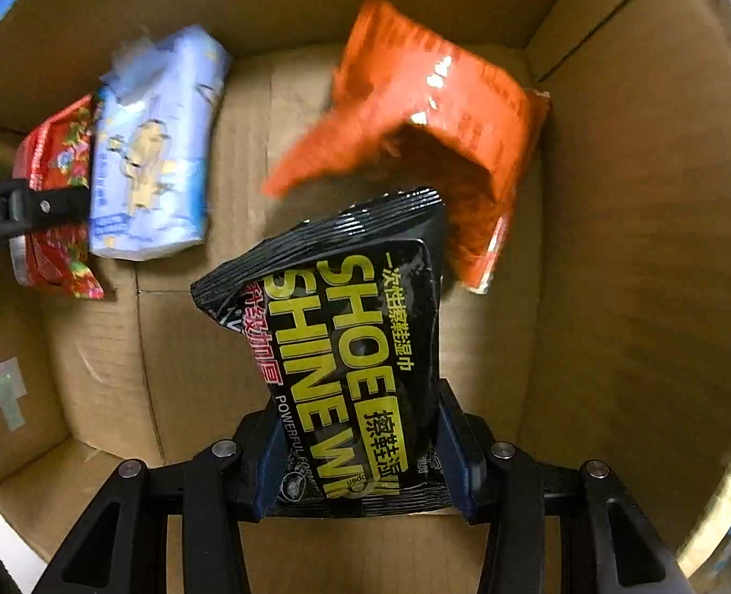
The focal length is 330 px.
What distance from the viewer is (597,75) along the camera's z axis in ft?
0.221

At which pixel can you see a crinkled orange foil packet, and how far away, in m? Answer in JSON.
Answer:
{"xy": [430, 124], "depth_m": 0.073}

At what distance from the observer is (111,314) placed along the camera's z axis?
0.487 ft

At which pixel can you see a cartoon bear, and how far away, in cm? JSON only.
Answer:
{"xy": [156, 151], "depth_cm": 9.6}

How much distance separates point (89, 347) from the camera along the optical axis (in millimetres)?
153

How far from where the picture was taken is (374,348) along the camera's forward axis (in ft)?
0.338

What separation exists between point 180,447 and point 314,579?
107 mm

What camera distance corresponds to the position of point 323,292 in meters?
0.099

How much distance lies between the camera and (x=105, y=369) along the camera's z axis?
15.4 centimetres

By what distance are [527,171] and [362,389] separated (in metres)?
0.108

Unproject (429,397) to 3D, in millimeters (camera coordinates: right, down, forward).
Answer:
(22, 34, 108)

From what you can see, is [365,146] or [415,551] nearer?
[365,146]

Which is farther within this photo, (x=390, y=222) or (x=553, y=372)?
(x=553, y=372)

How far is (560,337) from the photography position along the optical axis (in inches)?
4.40

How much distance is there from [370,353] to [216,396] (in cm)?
9.6

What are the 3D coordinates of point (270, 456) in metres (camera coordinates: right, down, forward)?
(-0.027, 0.046, 0.085)

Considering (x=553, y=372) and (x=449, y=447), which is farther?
(x=553, y=372)

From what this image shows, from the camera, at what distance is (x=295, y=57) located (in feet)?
0.393

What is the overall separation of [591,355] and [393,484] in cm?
8.5
